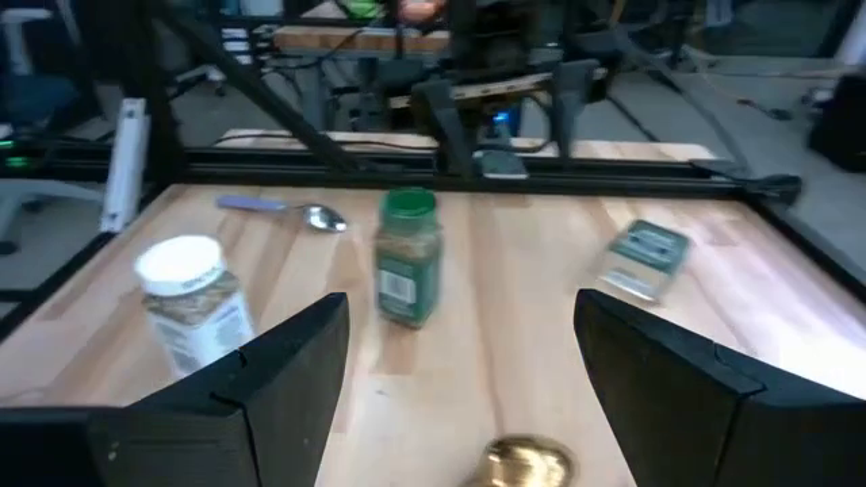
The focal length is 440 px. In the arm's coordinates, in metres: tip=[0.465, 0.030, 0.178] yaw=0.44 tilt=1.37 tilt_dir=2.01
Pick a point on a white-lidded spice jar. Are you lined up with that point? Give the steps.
White-lidded spice jar: pixel (194, 295)
Spot straight below the gripper: below the picture
Offset right in the picture ~ -0.147 m
Offset up in the picture ~ 0.113 m
Picture right, in the arm's axes = (cos(yaw), sin(yaw)) = (cos(0.44), sin(0.44)) = (0.905, 0.426)
Picture up, in the arm's axes = (-sin(yaw), cos(yaw)) = (-0.426, 0.905)
Move = offset right * picture right + offset up * picture up = -0.147 * (0.905, 0.426) + 0.113 * (-0.426, 0.905) = (-0.181, 0.040) m
New position = tip + move = (0.465, 0.030) + (-0.181, 0.040) = (0.284, 0.070) m
Distance to move = sqrt((-0.181)**2 + 0.040**2) = 0.185 m
Lined up (within 0.02 m)? 0.185 >= 0.02, so no
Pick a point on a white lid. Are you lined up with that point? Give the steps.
White lid: pixel (181, 264)
Spot straight below the gripper: below the picture
Offset right in the picture ~ -0.154 m
Offset up in the picture ~ 0.123 m
Picture right, in the arm's axes = (cos(yaw), sin(yaw)) = (cos(0.44), sin(0.44)) = (0.905, 0.426)
Picture up, in the arm's axes = (-sin(yaw), cos(yaw)) = (-0.426, 0.905)
Move = offset right * picture right + offset up * picture up = -0.154 * (0.905, 0.426) + 0.123 * (-0.426, 0.905) = (-0.192, 0.046) m
New position = tip + move = (0.465, 0.030) + (-0.192, 0.046) = (0.273, 0.076) m
Distance to move = sqrt((-0.192)**2 + 0.046**2) = 0.197 m
Lined up (within 0.02 m)? 0.197 >= 0.02, so no
